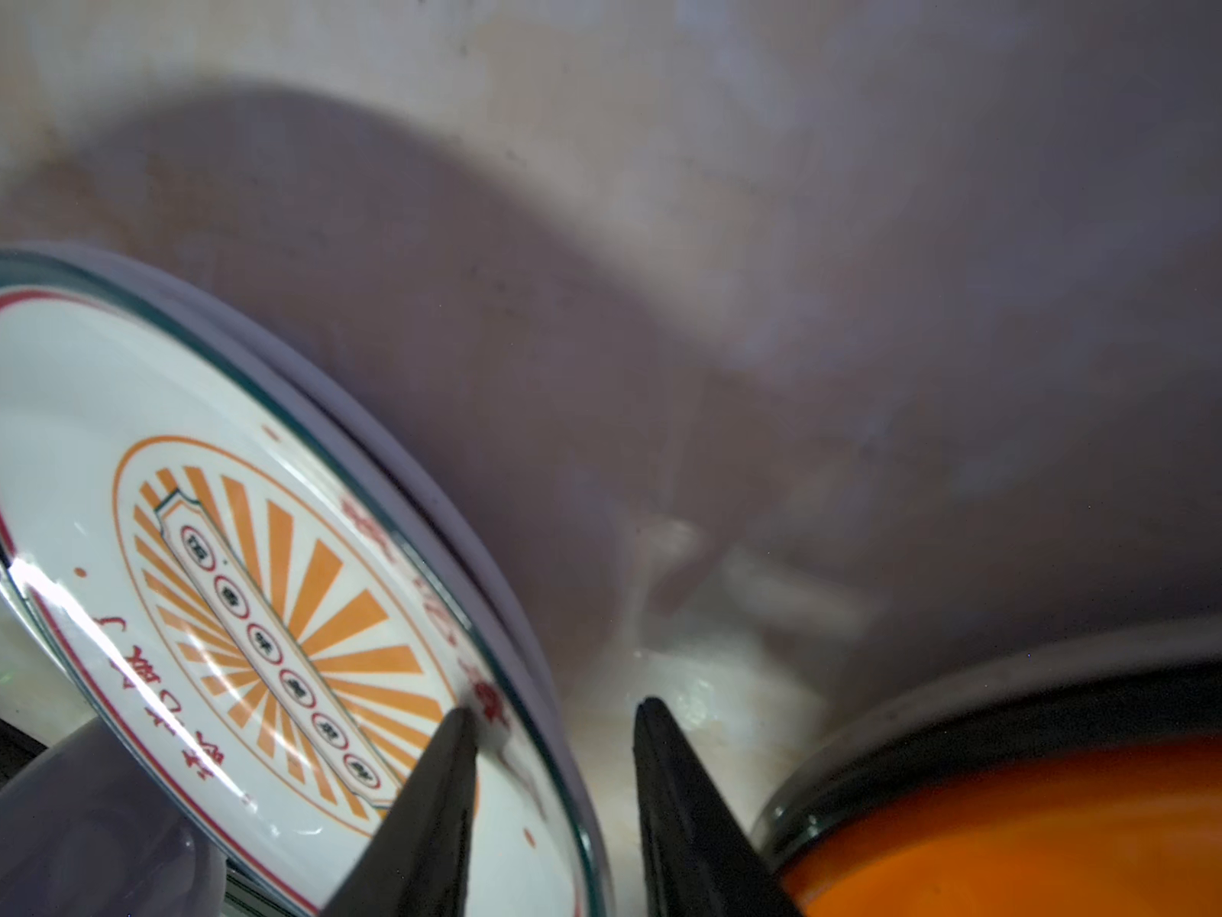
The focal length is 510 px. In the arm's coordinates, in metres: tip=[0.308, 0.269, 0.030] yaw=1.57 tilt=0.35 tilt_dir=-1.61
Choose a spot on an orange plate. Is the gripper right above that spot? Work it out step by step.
Orange plate: at (1158, 829)
Where the gripper would land: (551, 731)
Offset right in the image ~ 0.073 m
Offset up in the image ~ 0.026 m, after correcting for the viewing angle (in raw pixels, the point is below the landing spot)
Image right, in the arm's axes = (cos(yaw), sin(yaw)) = (cos(1.57), sin(1.57)) = (0.001, 1.000)
Image up, in the arm's axes = (-sin(yaw), cos(yaw)) = (-1.000, 0.001)
Move = offset right * image right + offset up * image up = 0.073 * (0.001, 1.000) + 0.026 * (-1.000, 0.001) = (-0.026, 0.073) m
Target = tip + move = (0.308, 0.269) + (-0.026, 0.073) = (0.282, 0.342) m
Distance to move = sqrt((-0.026)**2 + 0.073**2) = 0.077 m
Lined up (within 0.02 m)? 0.077 >= 0.02, so no
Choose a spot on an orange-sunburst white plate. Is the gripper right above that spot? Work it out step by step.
Orange-sunburst white plate: at (266, 622)
Where the gripper would land: (551, 731)
Offset right in the image ~ -0.078 m
Offset up in the image ~ -0.009 m, after correcting for the viewing angle (in raw pixels, the point is above the landing spot)
Image right, in the arm's axes = (cos(yaw), sin(yaw)) = (cos(1.57), sin(1.57)) = (0.001, 1.000)
Image up, in the arm's axes = (-sin(yaw), cos(yaw)) = (-1.000, 0.001)
Move = offset right * image right + offset up * image up = -0.078 * (0.001, 1.000) + (-0.009) * (-1.000, 0.001) = (0.009, -0.078) m
Target = tip + move = (0.308, 0.269) + (0.009, -0.078) = (0.317, 0.191) m
Distance to move = sqrt(0.009**2 + (-0.078)**2) = 0.079 m
Lined up (within 0.02 m)? 0.079 >= 0.02, so no
